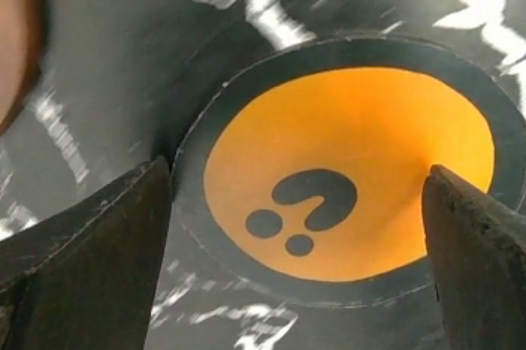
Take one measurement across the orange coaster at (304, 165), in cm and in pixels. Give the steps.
Actual span ≈ 8.5 cm
Edge pixels: (234, 270), (463, 60)
Apparent span = √((463 - 234)² + (270 - 60)²) = 311 px
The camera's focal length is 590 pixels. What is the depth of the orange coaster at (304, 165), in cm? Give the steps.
Depth = focal length × actual span / apparent span = 590 × 8.5 / 311 = 16.1 cm
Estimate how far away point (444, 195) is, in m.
0.126
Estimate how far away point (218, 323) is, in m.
0.174
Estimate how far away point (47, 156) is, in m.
0.147
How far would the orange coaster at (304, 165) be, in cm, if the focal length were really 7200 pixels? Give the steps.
Depth = focal length × actual span / apparent span = 7200 × 8.5 / 311 = 196.8 cm
